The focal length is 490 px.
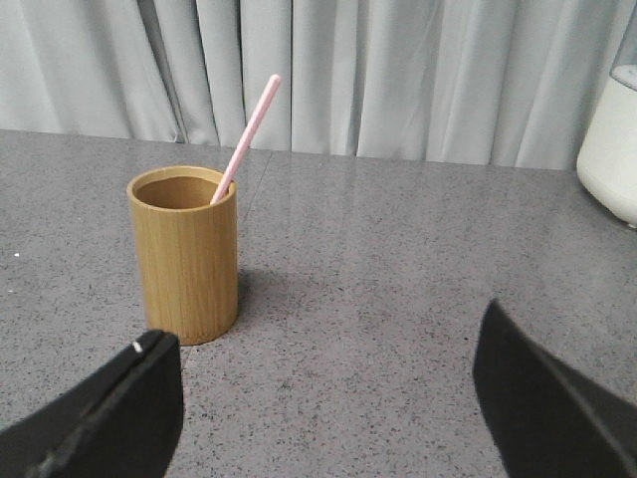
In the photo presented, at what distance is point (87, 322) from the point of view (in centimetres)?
43.7

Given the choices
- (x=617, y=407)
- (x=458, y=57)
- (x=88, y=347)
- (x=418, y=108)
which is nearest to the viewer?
(x=617, y=407)

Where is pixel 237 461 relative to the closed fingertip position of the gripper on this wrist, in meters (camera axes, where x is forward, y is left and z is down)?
(0.211, 0.055, 0.123)

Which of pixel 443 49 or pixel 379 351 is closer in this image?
pixel 379 351

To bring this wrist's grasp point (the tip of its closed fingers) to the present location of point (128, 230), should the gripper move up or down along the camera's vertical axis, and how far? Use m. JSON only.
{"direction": "up", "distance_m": 0.028}

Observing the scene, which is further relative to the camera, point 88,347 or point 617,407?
point 88,347

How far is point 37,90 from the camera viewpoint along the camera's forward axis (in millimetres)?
797

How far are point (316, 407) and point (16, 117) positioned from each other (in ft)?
2.445

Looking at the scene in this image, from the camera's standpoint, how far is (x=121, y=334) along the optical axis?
425 millimetres

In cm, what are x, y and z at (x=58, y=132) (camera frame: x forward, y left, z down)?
(82.8, 43.1, -15.8)

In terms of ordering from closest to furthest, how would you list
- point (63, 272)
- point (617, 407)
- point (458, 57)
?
point (617, 407), point (63, 272), point (458, 57)

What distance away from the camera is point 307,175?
2.406 feet

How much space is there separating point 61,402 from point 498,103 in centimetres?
77.6

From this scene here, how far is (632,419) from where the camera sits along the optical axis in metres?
0.073

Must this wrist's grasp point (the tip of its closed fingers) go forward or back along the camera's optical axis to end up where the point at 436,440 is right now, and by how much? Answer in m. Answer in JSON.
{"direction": "forward", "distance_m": 0.234}

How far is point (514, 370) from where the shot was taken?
9.5 cm

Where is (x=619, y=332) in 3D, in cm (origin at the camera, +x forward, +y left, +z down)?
(46.1, -28.4, 9.8)

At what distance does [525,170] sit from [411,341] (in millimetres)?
475

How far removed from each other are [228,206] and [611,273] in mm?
435

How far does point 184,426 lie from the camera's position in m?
0.350

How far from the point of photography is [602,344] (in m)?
0.446

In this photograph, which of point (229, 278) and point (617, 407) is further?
point (229, 278)

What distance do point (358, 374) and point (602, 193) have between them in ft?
1.511

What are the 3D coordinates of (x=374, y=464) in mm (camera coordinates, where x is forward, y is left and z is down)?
(331, -40, 159)

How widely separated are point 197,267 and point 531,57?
1.980 feet

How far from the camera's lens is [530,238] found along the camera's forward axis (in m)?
0.605

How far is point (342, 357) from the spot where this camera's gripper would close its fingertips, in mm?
310
